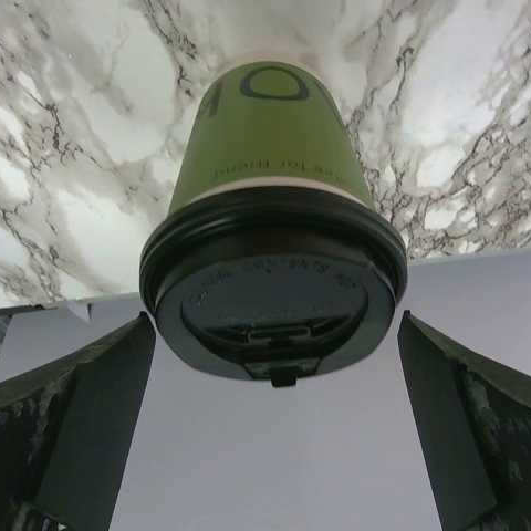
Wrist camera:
Not the length, the width: how wide is the black lid? Measure in cm. Tell me briefly.
Answer: A grasp on the black lid requires a jaw opening of about 8.3 cm.
